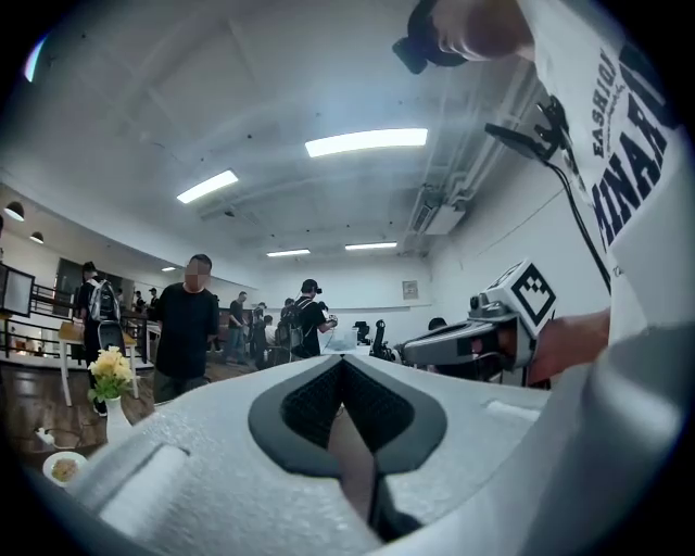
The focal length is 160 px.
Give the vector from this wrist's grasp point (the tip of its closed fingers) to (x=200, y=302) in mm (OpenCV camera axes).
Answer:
(-1104, 150, 886)

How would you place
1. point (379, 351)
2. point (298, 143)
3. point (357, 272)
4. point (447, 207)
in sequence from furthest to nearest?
point (357, 272)
point (379, 351)
point (447, 207)
point (298, 143)

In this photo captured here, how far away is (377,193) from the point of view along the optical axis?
9.427ft

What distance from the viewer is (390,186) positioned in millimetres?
2668

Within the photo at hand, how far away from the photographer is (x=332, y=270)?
5.056 m

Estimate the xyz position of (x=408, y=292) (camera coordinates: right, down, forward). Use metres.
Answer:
(1.876, 0.508, 4.674)

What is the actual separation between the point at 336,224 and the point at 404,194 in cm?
170.6

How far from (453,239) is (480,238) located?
940mm

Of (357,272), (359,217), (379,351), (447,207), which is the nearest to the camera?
(447,207)

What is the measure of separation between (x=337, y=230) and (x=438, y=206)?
2445 mm

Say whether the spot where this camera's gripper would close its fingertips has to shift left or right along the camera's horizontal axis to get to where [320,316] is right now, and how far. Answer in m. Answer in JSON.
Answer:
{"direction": "left", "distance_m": 0.269}

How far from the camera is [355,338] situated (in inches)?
93.00

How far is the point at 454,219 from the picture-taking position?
8.603ft

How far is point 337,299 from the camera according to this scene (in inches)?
190.87

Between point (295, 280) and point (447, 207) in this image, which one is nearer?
point (447, 207)

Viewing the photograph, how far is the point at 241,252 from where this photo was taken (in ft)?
14.861

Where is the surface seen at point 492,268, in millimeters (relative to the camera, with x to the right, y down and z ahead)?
(2288, -106, 2060)

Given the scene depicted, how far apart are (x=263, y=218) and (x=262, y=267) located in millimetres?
2383

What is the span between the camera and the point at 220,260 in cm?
375.9

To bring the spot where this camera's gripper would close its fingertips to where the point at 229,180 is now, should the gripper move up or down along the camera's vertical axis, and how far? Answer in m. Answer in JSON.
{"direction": "up", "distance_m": 1.233}

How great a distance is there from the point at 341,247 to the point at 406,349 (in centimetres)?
481.3

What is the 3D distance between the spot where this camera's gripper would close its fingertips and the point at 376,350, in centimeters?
308.2

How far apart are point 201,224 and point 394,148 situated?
4319mm

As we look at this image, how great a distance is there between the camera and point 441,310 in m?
3.986

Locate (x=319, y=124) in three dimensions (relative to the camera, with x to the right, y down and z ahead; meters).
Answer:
(-0.329, -1.938, 1.647)

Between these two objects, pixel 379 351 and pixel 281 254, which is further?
pixel 281 254

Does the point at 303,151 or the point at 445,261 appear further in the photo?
the point at 445,261
